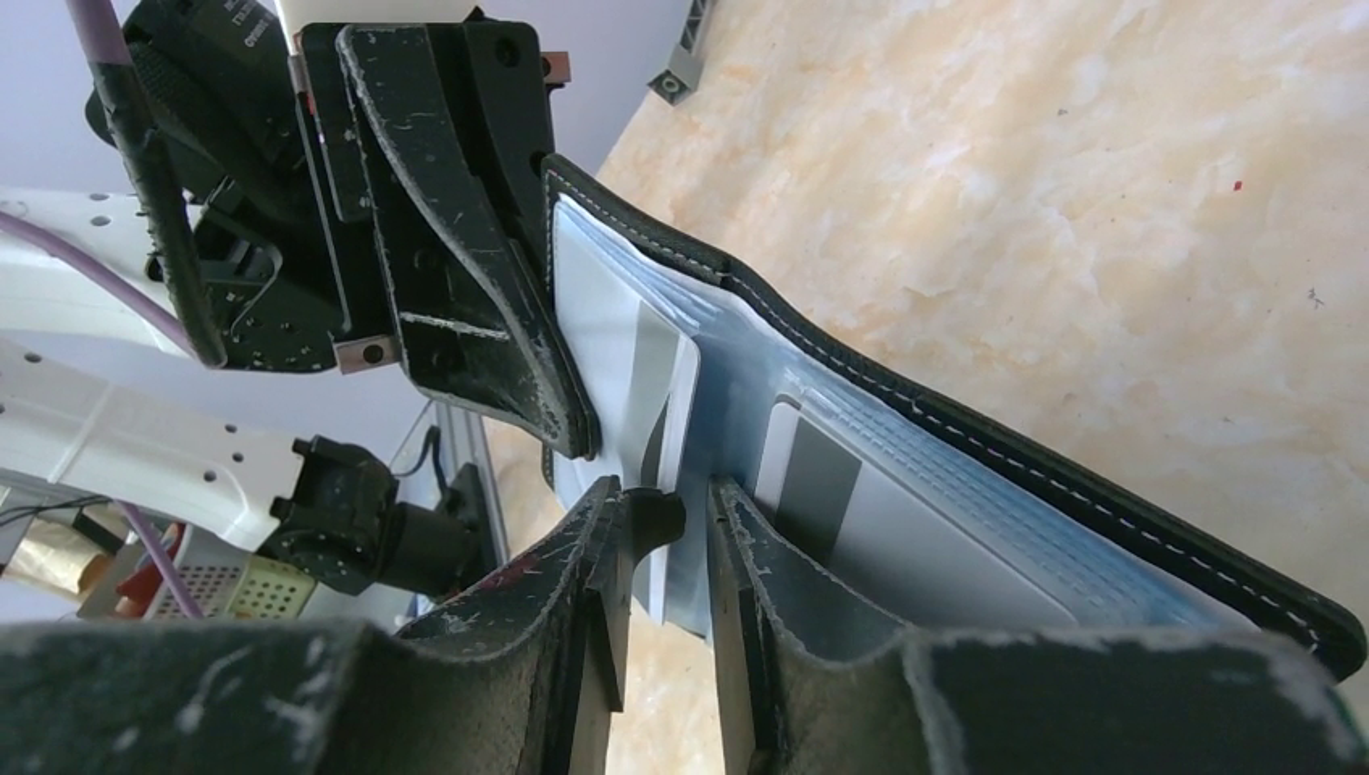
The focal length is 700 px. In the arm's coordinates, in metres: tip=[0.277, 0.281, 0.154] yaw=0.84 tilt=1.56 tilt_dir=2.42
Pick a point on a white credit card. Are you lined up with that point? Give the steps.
White credit card: pixel (635, 354)
Where the gripper would land if lowered vertically: (666, 488)
Offset right in the picture ≈ 0.012 m (as if seen from straight overhead; perspective puts the point's pixel left of the landing spot)
Offset up in the picture ≈ 0.018 m
Picture right, in the arm's axes = (cos(yaw), sin(yaw)) = (cos(0.84), sin(0.84)) = (0.667, 0.745)
Picture up, in the arm's axes = (-sin(yaw), cos(yaw)) = (-0.745, 0.667)
Move = offset right × picture right + offset up × picture up = 0.012 × (0.667, 0.745) + 0.018 × (-0.745, 0.667) = (-0.005, 0.021) m
Target = tip + move = (0.277, 0.281) + (-0.005, 0.021) = (0.272, 0.302) m
Length of the move = √((-0.005)² + 0.021²) = 0.022 m
Lined up (within 0.02 m)? 0.022 ≥ 0.02, so no
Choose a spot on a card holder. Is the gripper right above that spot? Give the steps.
Card holder: pixel (1285, 609)
Where the gripper would land if lowered vertically: (666, 488)
Offset right in the picture ≈ 0.087 m
Offset up in the picture ≈ -0.049 m
Picture right, in the arm's axes = (cos(yaw), sin(yaw)) = (cos(0.84), sin(0.84)) = (0.667, 0.745)
Picture up, in the arm's axes = (-sin(yaw), cos(yaw)) = (-0.745, 0.667)
Move = offset right × picture right + offset up × picture up = 0.087 × (0.667, 0.745) + (-0.049) × (-0.745, 0.667) = (0.095, 0.032) m
Target = tip + move = (0.277, 0.281) + (0.095, 0.032) = (0.372, 0.313) m
Length of the move = √(0.095² + 0.032²) = 0.100 m
Lined up (within 0.02 m)? 0.100 ≥ 0.02, so no
